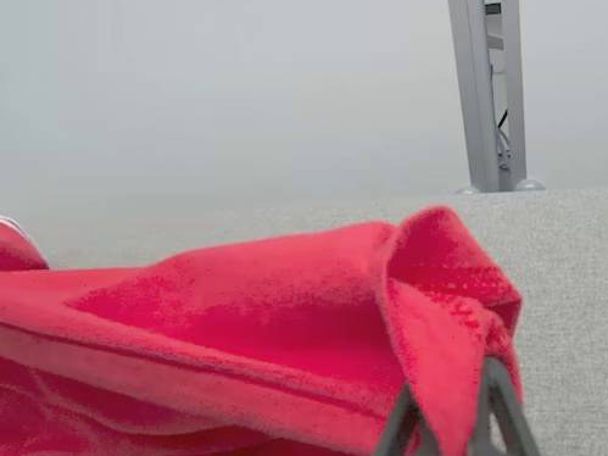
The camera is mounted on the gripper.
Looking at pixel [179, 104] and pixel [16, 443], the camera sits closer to pixel [16, 443].
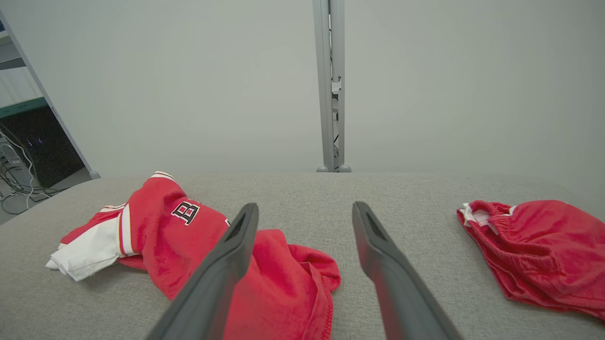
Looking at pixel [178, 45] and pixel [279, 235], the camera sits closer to pixel [279, 235].
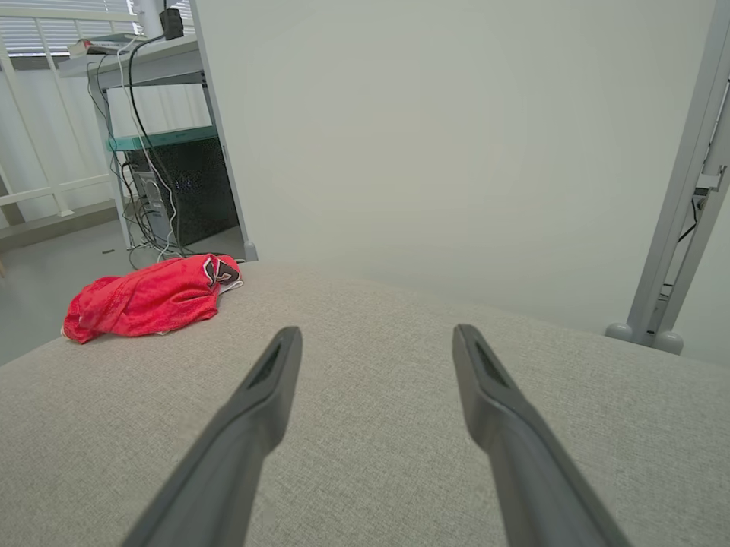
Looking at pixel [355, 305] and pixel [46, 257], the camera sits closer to pixel [355, 305].
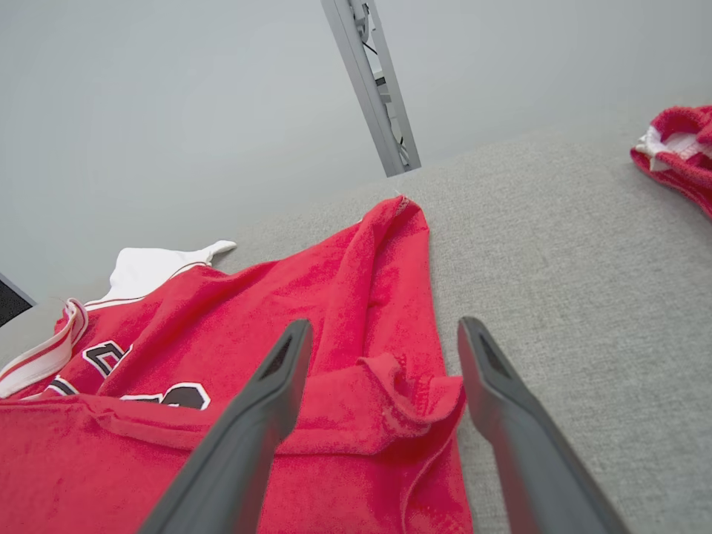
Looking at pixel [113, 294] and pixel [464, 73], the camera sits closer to pixel [113, 294].
